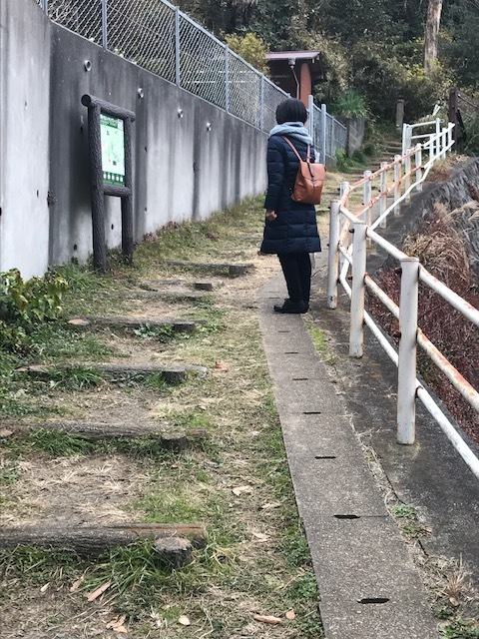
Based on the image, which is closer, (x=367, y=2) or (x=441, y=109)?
(x=441, y=109)

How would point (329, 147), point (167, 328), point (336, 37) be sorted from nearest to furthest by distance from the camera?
point (167, 328) → point (329, 147) → point (336, 37)

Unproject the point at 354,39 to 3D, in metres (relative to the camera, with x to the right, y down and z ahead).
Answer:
(4.33, -10.52, 27.88)

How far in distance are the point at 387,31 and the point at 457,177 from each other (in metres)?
16.5

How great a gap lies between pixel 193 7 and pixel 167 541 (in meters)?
24.5

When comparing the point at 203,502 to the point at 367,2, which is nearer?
the point at 203,502

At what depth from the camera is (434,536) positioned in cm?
258

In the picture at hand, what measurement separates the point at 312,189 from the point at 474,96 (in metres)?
25.4

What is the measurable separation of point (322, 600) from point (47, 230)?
4.54 metres

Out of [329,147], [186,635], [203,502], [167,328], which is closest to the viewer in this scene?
[186,635]

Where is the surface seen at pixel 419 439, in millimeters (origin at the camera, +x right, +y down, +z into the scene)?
(843, 563, 3475)

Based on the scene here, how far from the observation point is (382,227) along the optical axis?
1053 cm

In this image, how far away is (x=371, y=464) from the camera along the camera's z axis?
3.20 metres

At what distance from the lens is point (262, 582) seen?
7.75ft

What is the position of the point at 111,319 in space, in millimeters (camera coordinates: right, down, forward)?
(-934, 4, 5402)

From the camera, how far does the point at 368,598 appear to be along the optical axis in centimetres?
223

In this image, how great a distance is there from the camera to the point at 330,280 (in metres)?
6.39

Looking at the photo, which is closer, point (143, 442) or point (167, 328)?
point (143, 442)

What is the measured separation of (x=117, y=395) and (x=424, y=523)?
78.6 inches

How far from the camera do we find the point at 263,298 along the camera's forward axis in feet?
22.5

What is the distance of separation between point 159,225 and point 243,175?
4700mm

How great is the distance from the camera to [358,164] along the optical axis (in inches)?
861

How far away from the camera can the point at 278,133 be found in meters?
5.70
